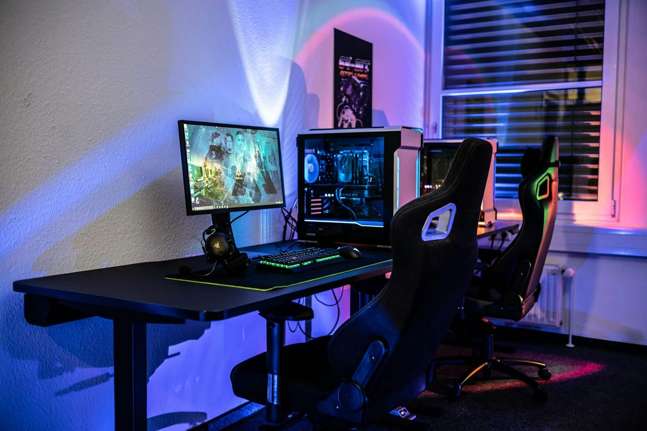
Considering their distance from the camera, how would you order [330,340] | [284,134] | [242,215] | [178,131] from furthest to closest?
[284,134]
[242,215]
[178,131]
[330,340]

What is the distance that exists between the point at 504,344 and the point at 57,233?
2.97 m

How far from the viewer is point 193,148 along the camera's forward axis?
201 cm

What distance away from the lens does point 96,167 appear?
192 centimetres

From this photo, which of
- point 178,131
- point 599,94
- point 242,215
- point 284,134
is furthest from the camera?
point 599,94

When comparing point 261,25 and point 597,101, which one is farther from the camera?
point 597,101

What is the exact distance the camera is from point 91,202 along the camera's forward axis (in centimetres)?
191

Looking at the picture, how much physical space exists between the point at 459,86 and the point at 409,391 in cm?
316

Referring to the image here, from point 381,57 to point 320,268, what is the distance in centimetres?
220

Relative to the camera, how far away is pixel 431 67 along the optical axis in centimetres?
435

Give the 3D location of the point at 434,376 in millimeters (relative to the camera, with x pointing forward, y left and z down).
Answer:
(3193, -598, 873)

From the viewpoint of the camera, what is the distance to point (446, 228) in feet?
4.78

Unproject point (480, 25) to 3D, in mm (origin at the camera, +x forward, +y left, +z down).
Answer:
(4254, -1129, -1367)

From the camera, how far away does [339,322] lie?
345cm

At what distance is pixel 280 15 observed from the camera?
2809 mm

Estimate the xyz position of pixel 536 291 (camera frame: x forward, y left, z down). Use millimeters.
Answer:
(3023, -1093, 387)

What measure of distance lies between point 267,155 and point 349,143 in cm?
39

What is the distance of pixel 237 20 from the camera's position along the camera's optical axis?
254 centimetres

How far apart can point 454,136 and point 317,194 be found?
2.09m

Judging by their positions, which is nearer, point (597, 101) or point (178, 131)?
point (178, 131)

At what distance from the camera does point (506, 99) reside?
13.8 ft

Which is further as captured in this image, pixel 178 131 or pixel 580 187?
pixel 580 187

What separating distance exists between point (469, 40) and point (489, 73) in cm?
30
